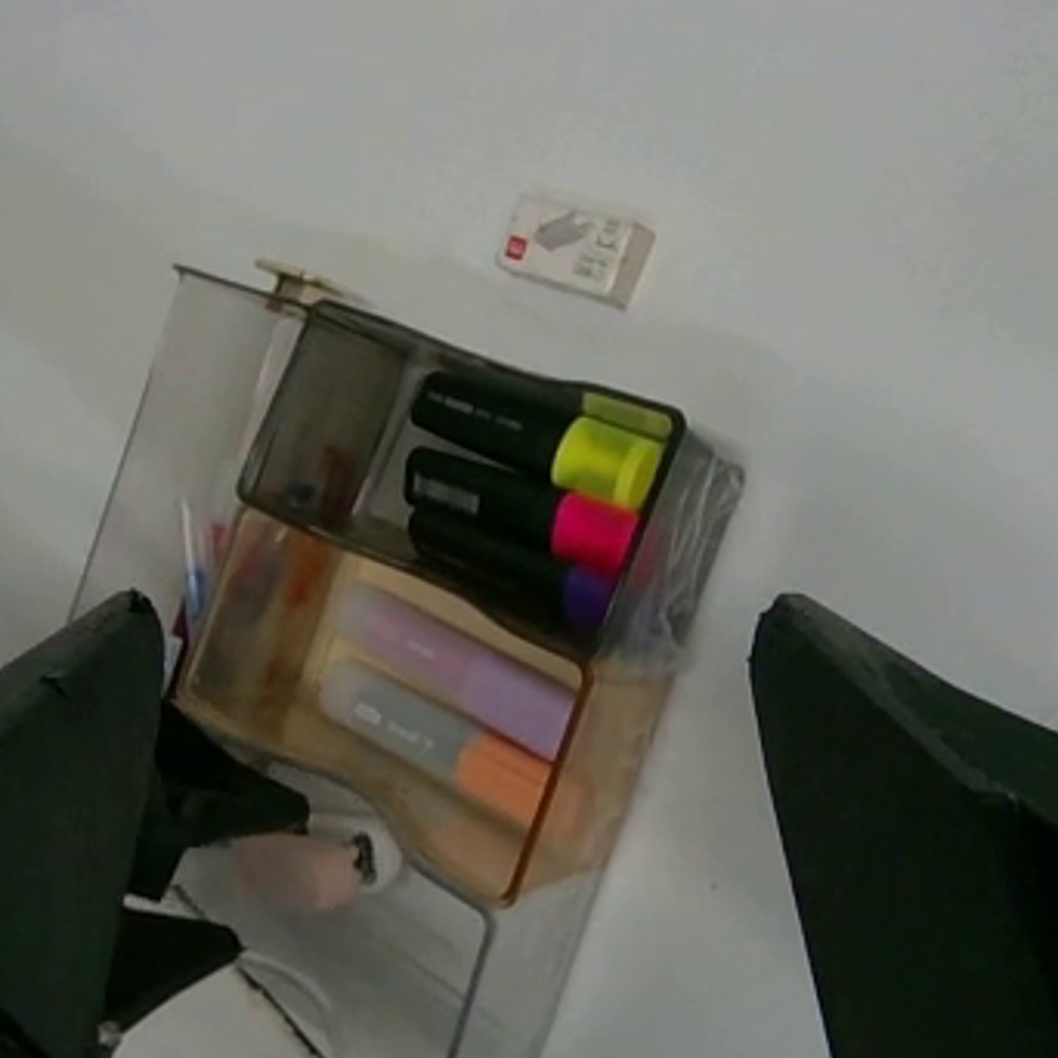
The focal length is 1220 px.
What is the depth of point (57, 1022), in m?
0.109
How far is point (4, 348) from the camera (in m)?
0.658
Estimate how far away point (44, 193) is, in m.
0.663
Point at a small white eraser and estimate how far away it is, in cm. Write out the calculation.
Pixel: (576, 249)
Edge pixels: (563, 290), (589, 207)
Size in pixels = √((589 − 563)² + (290 − 207)²) = 87 px
Real size ≈ 3.2 cm
Depth = focal length × real size / size in pixels = 1220 × 3.2 / 87 = 44.9 cm
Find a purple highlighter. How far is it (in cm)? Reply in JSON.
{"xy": [419, 645], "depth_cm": 45.2}
